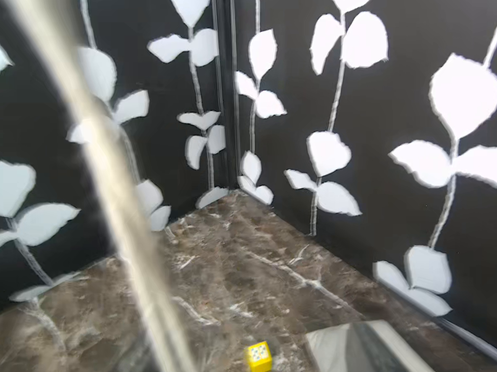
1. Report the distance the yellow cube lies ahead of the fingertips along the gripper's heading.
19.9cm
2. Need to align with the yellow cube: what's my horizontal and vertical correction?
right 0.6cm, down 33.6cm
